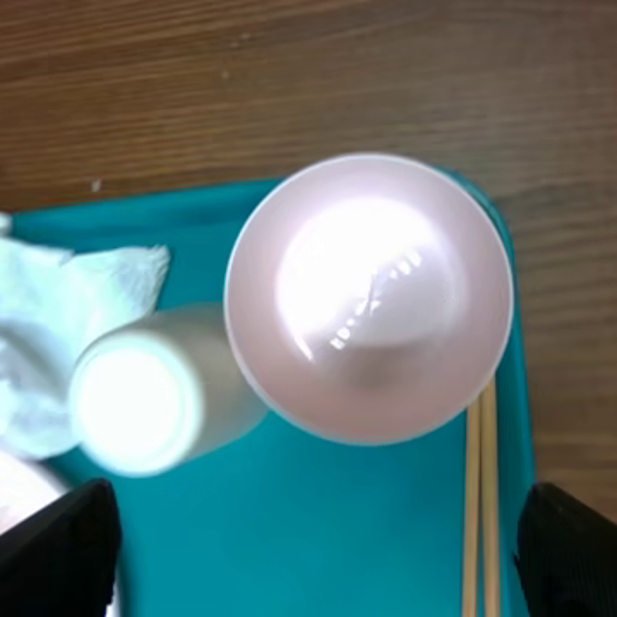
(1) How far across, left or right, is the bowl located at (369, 292) from the jaws?
Solution: Right: 24 mm
(2) How far across, left or right, is the white cup located at (163, 401) from the jaws?
Solution: Left: 58 mm
(3) How far across, left or right, is the pale wooden chopstick located at (491, 523) from the jaws?
Solution: Right: 84 mm
(4) Determine the axial distance between the fingertips and the pale wooden chopstick located at (491, 523).
Solution: 131 mm
(5) How far ahead of your fingertips is the bowl located at (369, 292), counting only the way the gripper faces?
Solution: 181 mm
(6) Looking at this photo, what's the depth of the white cup located at (163, 401)?
Solution: 208 mm
